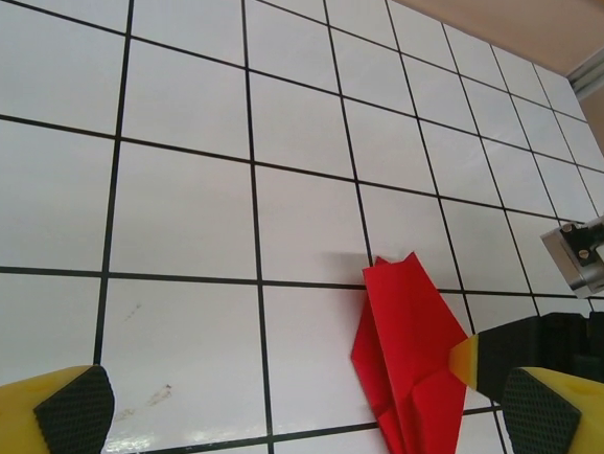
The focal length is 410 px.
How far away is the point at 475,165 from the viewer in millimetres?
473

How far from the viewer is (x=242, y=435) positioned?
0.242m

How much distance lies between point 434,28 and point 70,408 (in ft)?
2.034

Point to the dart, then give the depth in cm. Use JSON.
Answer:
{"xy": [414, 369], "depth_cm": 30.7}

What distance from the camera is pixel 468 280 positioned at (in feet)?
1.269

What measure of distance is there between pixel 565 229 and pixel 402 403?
0.521ft

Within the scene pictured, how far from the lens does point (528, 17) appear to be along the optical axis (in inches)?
25.24

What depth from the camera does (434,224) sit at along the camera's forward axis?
39.8 centimetres

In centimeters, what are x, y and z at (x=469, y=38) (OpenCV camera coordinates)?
(24.6, -27.7, 60.8)

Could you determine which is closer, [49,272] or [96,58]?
[49,272]

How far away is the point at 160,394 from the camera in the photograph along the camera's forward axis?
0.232 m

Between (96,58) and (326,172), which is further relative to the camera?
(326,172)

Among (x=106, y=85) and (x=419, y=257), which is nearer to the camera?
(x=106, y=85)

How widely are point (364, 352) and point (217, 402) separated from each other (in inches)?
4.44

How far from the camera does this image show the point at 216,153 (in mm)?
320

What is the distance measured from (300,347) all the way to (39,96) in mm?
243

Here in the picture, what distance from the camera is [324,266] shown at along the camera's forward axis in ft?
1.051

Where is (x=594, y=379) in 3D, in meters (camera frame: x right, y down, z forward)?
(0.146, 0.076, 0.203)
